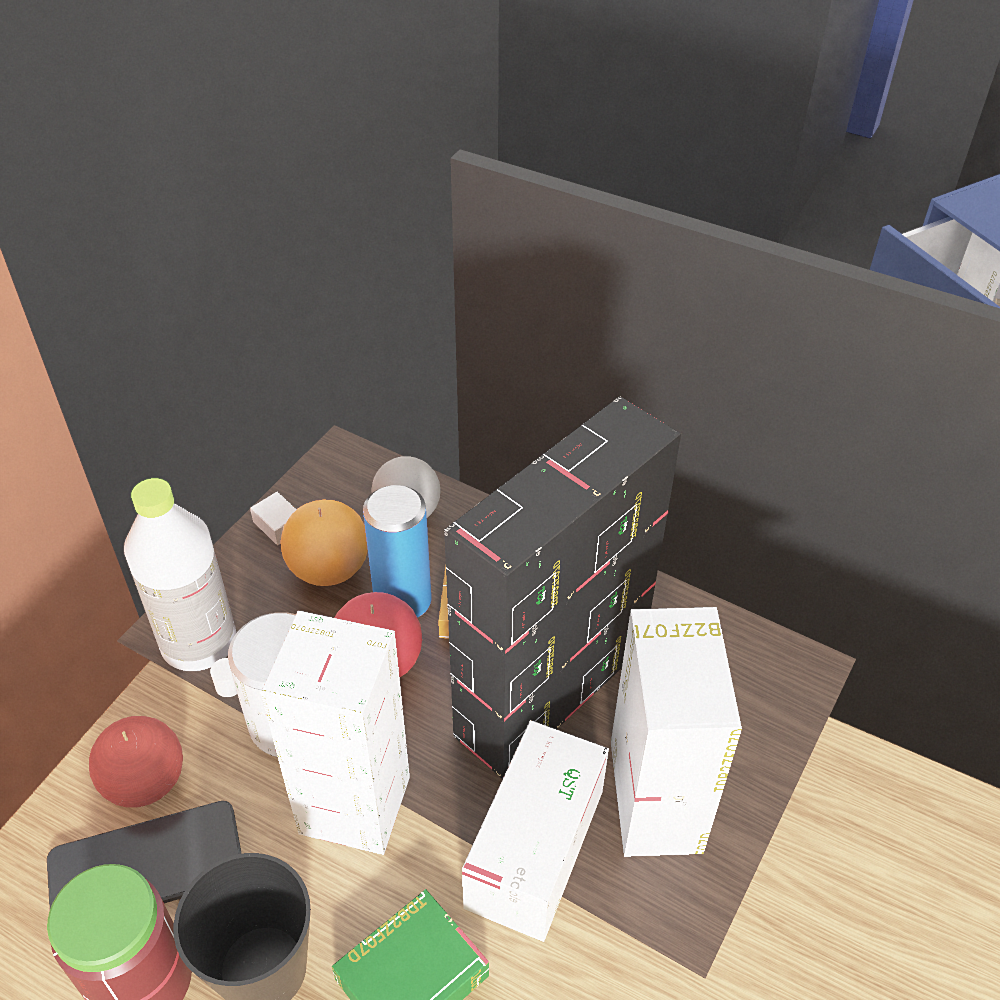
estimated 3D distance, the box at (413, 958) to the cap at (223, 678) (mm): 295
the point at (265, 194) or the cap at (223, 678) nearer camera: cap at (223, 678)
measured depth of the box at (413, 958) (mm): 820
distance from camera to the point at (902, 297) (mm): 1074
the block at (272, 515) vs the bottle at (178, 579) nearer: bottle
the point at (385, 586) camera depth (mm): 1014
